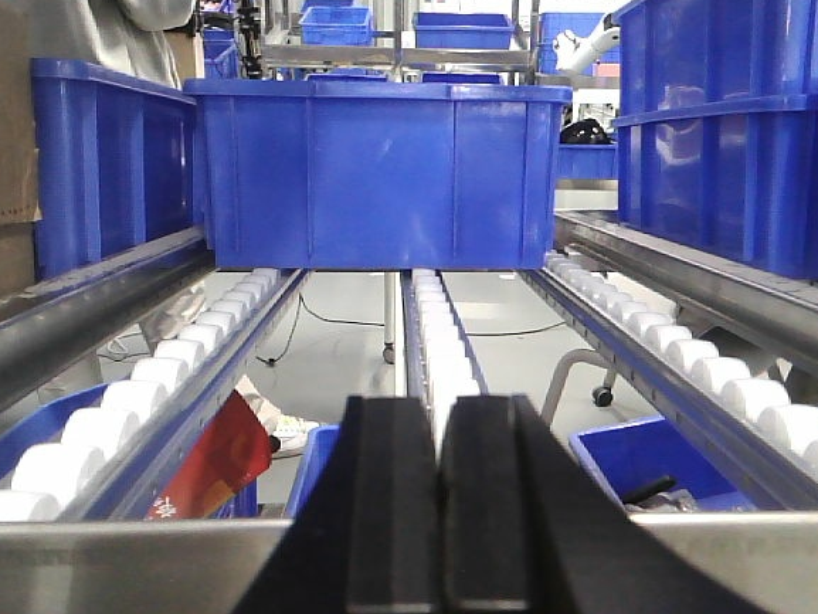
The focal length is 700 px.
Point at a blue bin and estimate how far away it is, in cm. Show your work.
Position in the image: (340, 175)
Edge pixels: (209, 172), (555, 180)
Apparent span = √((555 − 209)² + (180 − 172)²) = 346 px
Real span ≈ 32.6 cm
Distance = focal length × real span / apparent span = 700 × 32.6 / 346 = 66.0 cm
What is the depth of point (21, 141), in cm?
50.8
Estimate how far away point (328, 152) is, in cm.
64.4
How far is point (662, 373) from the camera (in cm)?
42.8
